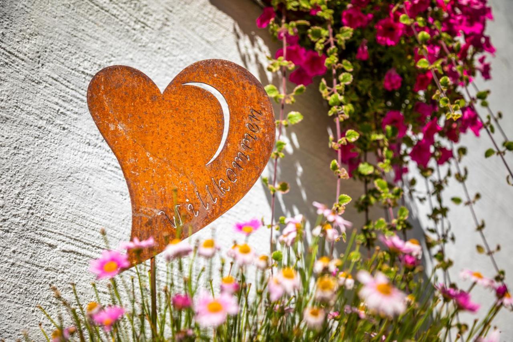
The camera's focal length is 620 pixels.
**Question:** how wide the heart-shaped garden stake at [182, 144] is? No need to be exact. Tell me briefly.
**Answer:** Something like 24 centimetres.

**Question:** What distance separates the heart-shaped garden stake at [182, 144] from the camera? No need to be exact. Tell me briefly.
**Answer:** Estimated at 81 centimetres.

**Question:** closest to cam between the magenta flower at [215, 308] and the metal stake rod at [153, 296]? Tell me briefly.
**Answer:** The magenta flower is closer to the camera.

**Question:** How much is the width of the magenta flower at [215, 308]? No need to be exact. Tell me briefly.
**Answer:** Around 4 centimetres, I'd say.

